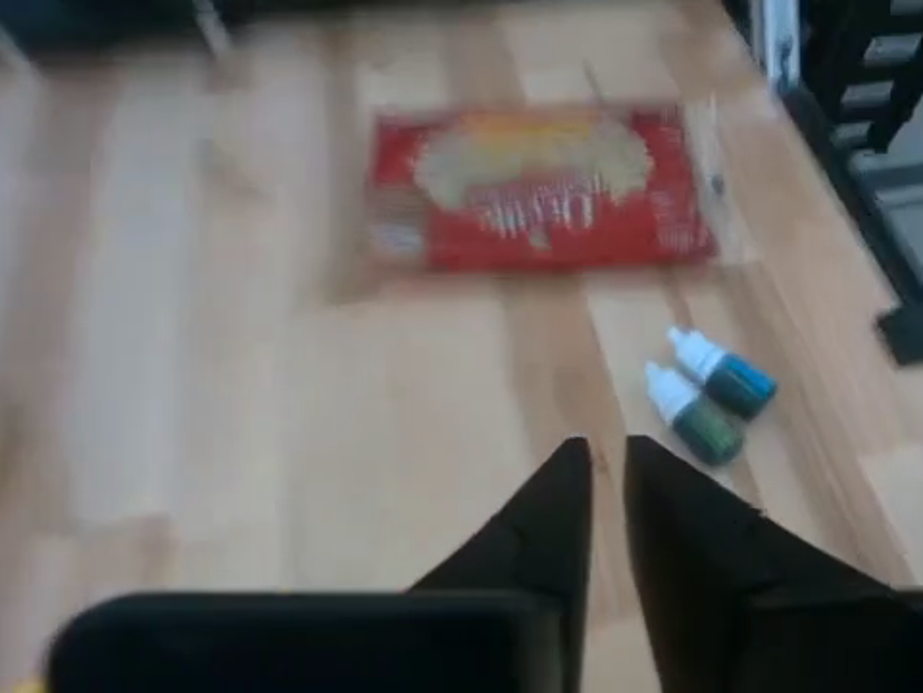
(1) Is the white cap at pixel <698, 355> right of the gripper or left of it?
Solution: Right.
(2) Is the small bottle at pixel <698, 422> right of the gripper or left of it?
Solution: Right.
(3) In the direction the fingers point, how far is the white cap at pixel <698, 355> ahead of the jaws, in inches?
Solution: 5.9 in.
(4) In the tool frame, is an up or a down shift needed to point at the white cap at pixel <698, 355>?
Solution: Down.
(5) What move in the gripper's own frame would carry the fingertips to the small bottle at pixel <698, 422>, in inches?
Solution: Right 1.8 in / down 2.1 in / forward 4.9 in.
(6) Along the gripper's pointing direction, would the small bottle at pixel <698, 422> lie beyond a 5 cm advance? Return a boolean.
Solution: True
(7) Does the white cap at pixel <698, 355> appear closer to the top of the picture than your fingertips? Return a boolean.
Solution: True.
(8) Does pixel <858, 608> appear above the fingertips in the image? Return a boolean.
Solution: False.
